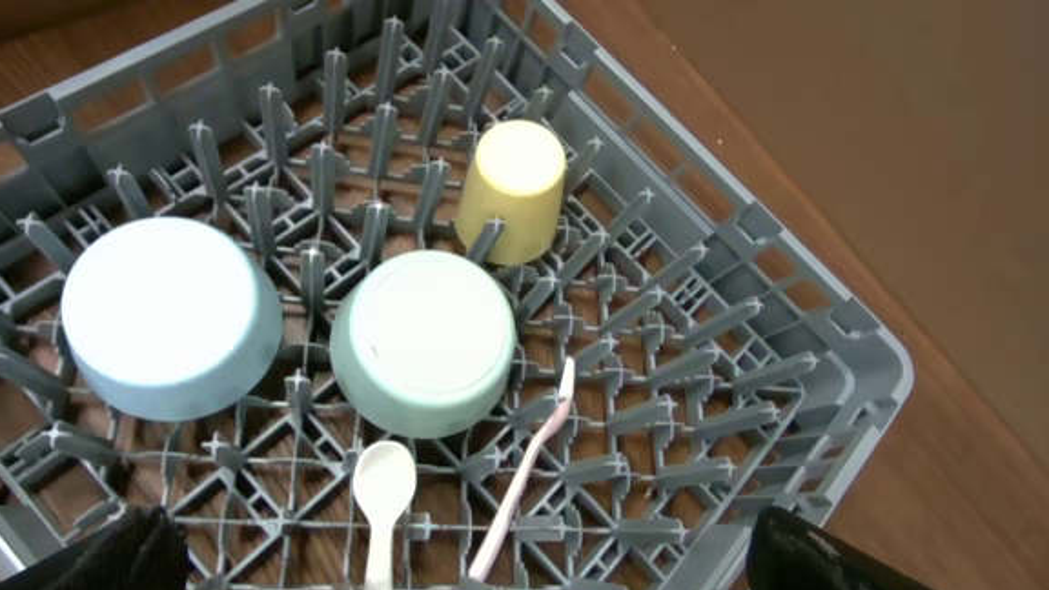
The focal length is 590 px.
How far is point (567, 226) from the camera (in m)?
0.472
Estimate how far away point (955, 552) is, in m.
0.480
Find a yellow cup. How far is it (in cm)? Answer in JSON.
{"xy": [514, 183], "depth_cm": 37.0}
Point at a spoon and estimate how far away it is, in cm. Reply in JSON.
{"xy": [383, 528], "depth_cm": 36.0}
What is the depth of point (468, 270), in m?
0.361
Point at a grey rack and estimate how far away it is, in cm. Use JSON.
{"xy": [794, 274], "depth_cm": 42.9}
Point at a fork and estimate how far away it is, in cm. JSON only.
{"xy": [514, 496], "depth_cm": 37.8}
